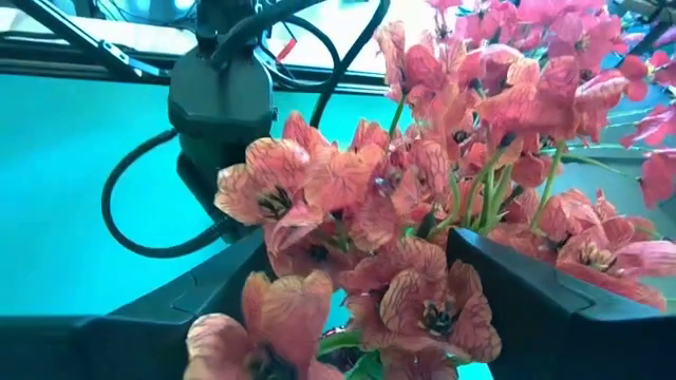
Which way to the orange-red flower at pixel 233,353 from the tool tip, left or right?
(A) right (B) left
B
